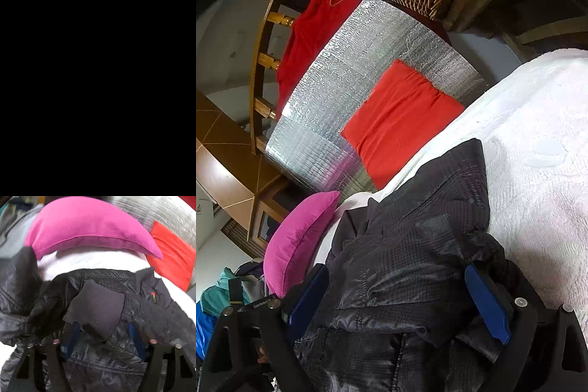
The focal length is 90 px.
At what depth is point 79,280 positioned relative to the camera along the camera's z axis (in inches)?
7.28

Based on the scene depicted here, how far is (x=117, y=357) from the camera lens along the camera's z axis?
116mm

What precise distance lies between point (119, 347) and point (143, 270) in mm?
204

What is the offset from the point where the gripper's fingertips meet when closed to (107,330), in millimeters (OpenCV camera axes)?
(8, 17, 11)

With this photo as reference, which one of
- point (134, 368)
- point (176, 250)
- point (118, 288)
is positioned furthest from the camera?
point (176, 250)

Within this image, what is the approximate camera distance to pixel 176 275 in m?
0.368

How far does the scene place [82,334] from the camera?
130 millimetres

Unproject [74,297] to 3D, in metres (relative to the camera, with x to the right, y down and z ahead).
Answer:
(-0.041, 0.006, 0.160)

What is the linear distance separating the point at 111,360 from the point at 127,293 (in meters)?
0.135

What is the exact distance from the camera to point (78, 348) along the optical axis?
11.6 cm

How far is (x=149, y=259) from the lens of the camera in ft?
1.302

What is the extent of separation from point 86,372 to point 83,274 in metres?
0.181

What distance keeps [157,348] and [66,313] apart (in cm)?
12.9

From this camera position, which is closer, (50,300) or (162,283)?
(50,300)

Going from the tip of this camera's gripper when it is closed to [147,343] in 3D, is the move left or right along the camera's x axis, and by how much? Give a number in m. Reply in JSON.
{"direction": "right", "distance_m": 0.034}

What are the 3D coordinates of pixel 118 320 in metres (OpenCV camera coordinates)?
(0.036, 0.045, 0.155)

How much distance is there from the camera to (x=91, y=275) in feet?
0.651

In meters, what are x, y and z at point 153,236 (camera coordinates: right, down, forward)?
(0.311, -0.341, 0.393)

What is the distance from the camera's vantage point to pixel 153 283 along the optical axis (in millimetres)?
234

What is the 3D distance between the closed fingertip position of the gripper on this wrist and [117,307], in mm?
51

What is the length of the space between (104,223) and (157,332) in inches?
9.32

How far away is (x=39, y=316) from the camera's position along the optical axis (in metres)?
0.112

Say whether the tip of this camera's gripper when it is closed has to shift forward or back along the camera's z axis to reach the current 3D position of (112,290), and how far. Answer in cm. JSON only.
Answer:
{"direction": "forward", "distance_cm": 5.8}

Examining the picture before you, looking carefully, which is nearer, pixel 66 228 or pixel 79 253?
pixel 66 228

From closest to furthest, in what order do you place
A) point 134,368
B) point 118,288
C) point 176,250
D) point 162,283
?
point 134,368 < point 118,288 < point 162,283 < point 176,250

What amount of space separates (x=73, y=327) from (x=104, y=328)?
6.6 centimetres
